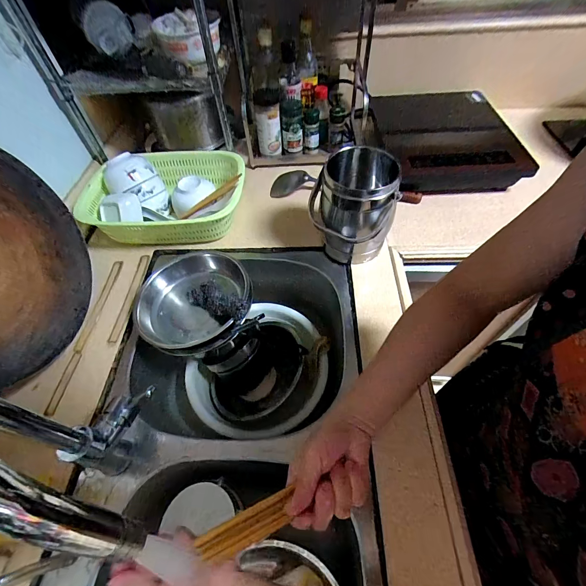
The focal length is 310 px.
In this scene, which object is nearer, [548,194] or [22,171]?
[548,194]

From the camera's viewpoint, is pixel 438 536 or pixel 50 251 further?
pixel 50 251

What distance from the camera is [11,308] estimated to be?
46.7cm

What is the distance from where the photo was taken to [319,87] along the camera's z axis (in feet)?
2.669

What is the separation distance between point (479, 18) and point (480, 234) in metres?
0.582

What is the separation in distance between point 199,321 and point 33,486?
16.67 inches

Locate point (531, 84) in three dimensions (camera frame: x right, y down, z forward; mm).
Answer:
(690, -602, 893)

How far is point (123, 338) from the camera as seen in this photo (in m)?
0.563

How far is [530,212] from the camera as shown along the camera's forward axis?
0.283 metres

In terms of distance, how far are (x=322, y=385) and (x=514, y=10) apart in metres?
1.072

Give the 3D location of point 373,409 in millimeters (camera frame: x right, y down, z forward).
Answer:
(91, 132, 351)

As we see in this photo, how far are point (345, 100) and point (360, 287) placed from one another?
2.434 ft

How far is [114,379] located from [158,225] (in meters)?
0.296

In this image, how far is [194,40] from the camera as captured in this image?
0.670 m

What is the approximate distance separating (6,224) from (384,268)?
0.649 metres

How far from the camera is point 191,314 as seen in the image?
59.3 centimetres

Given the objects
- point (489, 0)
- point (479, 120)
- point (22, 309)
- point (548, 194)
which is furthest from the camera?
point (479, 120)

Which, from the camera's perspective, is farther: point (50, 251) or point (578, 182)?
point (50, 251)

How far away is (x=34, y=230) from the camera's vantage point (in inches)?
20.19

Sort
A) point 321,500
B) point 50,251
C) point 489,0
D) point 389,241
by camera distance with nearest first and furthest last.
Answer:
point 321,500 → point 50,251 → point 389,241 → point 489,0

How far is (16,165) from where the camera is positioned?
495mm

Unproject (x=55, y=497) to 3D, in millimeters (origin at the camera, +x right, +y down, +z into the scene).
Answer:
(-131, 113, 171)

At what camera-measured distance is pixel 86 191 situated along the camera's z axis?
2.215 ft
